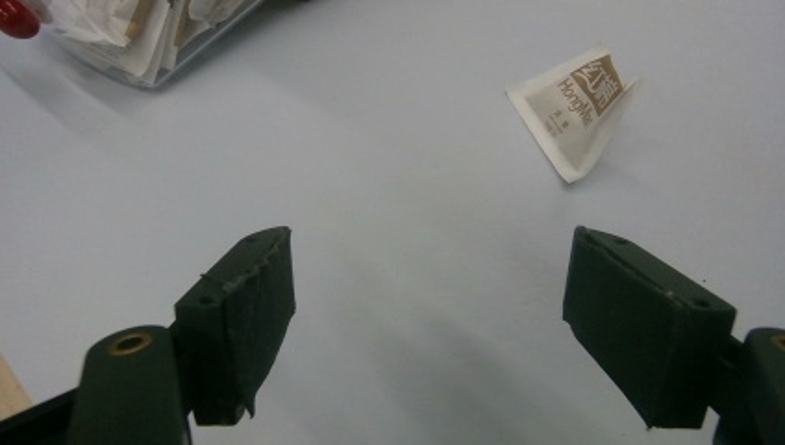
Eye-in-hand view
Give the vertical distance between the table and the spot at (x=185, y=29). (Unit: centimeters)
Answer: 2.2 cm
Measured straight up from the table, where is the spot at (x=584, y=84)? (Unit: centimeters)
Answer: 1.9 cm
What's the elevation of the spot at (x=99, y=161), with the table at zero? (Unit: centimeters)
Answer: 0.0 cm
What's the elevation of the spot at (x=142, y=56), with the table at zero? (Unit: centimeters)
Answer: 1.8 cm
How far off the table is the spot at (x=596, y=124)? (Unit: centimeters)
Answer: 2.2 cm
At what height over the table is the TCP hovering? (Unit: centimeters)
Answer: 3.7 cm
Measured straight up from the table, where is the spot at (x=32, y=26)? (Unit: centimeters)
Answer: 2.8 cm
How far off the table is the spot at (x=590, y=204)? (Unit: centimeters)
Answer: 0.0 cm
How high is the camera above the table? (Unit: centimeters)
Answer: 13.4 cm
